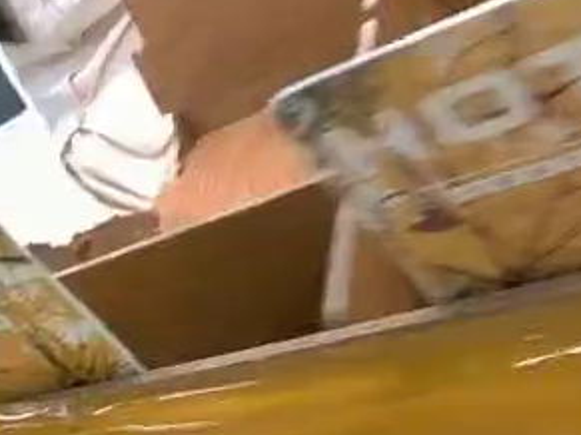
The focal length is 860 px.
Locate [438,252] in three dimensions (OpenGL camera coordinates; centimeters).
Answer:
(1.7, -0.4, -10.6)

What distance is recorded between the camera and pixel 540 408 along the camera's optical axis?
10.9cm

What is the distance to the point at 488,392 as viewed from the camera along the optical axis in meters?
0.110

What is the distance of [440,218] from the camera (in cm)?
10.1

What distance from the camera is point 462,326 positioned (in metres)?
0.111

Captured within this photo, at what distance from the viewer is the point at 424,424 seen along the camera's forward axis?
0.116 meters

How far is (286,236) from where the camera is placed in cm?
14.8

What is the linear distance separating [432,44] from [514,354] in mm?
43

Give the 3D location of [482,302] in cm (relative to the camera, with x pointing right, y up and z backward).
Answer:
(2.2, -1.0, -11.0)

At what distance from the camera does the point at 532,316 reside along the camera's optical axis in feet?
0.349

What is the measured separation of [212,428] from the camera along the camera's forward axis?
12.9 centimetres

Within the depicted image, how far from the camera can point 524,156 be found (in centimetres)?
9.2

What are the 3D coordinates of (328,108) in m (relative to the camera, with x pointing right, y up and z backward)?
(0.003, 0.011, -0.088)

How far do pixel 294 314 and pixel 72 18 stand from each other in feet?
2.467
